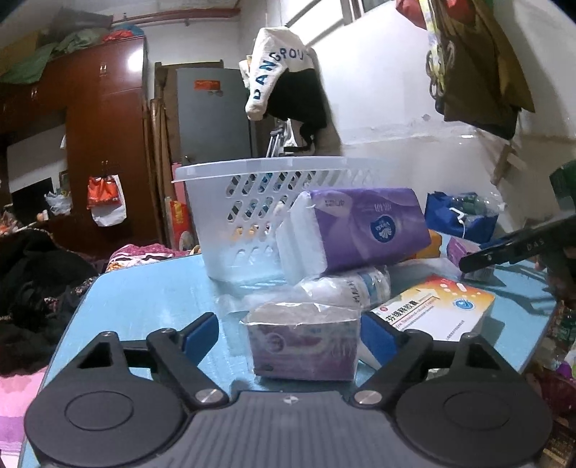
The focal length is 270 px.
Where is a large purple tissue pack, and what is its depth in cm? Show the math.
Position in the image: (342, 229)
Edge pixels: (344, 188), (358, 267)
Size in pixels = √((358 − 344)² + (267 − 188)²) = 80 px
Actual size ≈ 6.6 cm
Distance = focal length × actual size ÷ size in pixels = 270 × 6.6 ÷ 80 = 22.3 cm
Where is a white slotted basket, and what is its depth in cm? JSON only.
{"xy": [233, 197], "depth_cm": 25.8}
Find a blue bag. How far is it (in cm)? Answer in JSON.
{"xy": [441, 218], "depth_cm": 73.5}
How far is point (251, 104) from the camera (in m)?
1.199
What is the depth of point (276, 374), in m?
0.141
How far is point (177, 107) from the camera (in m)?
2.219
